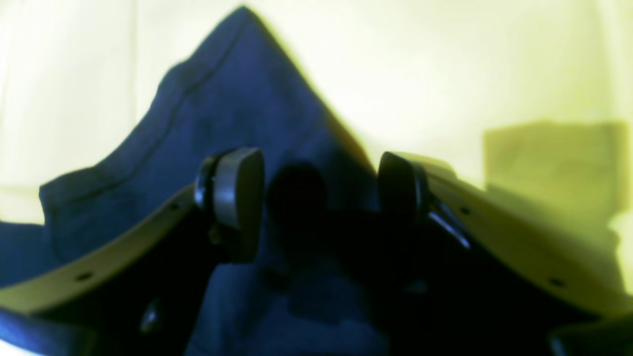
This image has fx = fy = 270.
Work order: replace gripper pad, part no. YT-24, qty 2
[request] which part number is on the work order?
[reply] The part number is YT-24.
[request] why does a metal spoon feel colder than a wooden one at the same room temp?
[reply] Metal conducts heat away from your hand faster than wood does.
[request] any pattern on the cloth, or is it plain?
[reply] Plain, no visible pattern
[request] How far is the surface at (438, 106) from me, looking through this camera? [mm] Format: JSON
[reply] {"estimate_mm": 115}
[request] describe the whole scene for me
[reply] A dark navy piece of cloth lies bunched up on a pale, cream-coloured surface. Two black gripper fingers reach in from the lower corners and are at the cloth. A soft shadow falls on the surface at the right.
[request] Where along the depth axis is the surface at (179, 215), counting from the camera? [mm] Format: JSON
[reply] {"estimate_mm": 74}
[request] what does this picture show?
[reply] A close-up of two black gripper fingers at a crumpled dark navy cloth on a pale yellowish surface.
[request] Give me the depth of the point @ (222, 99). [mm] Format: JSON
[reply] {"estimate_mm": 154}
